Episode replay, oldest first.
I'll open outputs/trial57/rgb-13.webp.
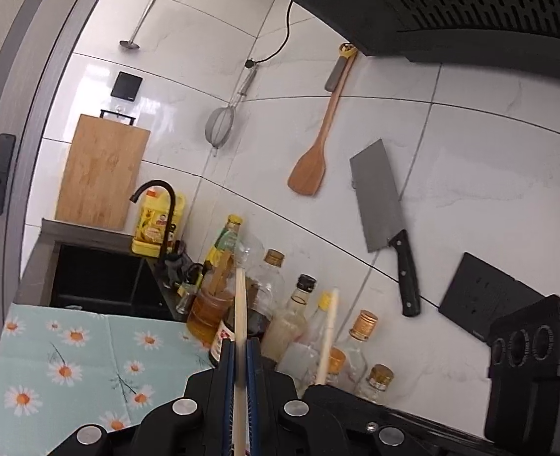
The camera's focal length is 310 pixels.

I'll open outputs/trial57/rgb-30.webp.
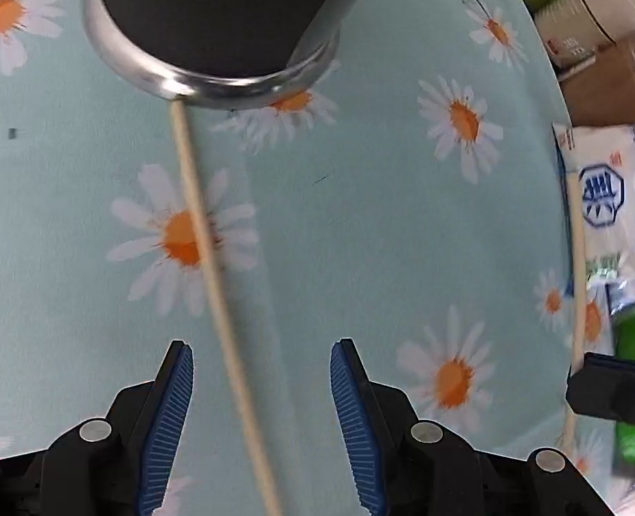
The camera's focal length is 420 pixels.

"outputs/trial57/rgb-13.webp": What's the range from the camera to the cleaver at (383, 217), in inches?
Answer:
18.7in.
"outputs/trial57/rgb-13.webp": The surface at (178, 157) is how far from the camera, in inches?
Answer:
41.3in.
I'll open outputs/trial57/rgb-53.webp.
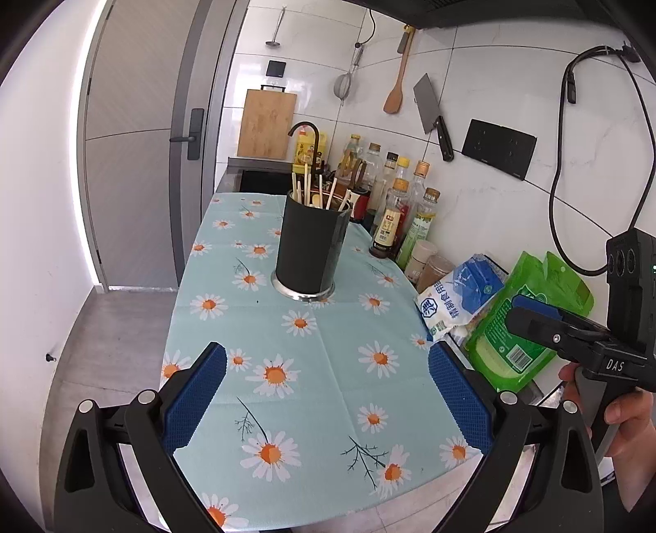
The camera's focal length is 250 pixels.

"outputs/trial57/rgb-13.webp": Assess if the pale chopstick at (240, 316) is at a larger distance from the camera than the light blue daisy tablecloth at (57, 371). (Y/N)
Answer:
N.
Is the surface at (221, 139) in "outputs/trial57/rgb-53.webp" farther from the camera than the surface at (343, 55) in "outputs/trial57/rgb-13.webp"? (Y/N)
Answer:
Y.
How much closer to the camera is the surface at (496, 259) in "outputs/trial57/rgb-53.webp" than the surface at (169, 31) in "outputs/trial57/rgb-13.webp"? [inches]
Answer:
18.2in.
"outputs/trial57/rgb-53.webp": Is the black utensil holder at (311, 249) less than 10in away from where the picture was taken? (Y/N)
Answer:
N.
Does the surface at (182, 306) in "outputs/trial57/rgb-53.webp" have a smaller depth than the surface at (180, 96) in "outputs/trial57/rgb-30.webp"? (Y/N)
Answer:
N.
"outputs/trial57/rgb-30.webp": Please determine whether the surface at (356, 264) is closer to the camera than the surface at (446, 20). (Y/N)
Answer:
Y.
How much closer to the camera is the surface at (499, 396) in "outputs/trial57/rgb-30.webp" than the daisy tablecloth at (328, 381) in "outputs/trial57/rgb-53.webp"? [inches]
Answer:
4.4in.
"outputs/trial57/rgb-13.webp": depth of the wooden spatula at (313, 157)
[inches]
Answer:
25.3in.
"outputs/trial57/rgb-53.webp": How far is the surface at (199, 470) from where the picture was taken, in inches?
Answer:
6.8in.
